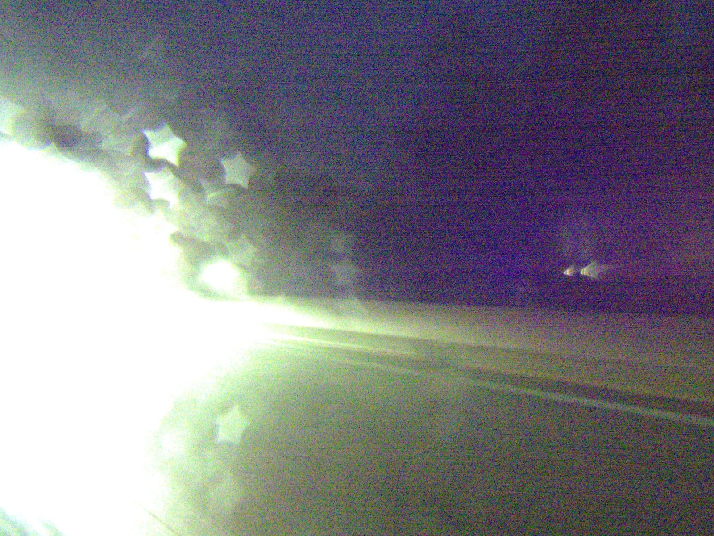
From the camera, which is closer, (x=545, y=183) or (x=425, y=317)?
(x=425, y=317)

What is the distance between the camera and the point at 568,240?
32567 mm

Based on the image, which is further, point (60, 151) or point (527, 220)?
point (527, 220)

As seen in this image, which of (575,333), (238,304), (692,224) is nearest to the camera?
(575,333)

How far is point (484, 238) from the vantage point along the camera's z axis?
125 ft

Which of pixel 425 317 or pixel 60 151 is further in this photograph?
pixel 425 317

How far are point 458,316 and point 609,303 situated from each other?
2.43 metres

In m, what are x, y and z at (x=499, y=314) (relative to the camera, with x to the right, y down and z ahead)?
(2.12, 0.67, 6.56)

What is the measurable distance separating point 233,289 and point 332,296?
13.0 feet

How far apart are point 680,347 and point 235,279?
11831 mm

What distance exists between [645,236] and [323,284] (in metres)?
30.1

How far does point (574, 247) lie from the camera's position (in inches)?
1261

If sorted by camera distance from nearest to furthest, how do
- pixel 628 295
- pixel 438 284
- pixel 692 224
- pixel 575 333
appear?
pixel 575 333
pixel 628 295
pixel 438 284
pixel 692 224

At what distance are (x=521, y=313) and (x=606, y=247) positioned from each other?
32024mm

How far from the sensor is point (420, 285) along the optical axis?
9210mm

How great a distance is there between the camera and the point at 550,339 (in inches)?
238

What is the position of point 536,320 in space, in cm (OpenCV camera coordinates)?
(253, 72, 623)

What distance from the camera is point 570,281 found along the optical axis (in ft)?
26.2

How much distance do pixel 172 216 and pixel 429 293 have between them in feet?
17.8

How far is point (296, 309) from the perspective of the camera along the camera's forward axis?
9.70 m

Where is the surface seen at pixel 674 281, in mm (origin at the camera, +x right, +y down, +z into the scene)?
(5147, 210, 7065)

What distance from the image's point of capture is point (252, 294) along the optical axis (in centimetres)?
1094

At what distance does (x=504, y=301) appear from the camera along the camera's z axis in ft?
21.8
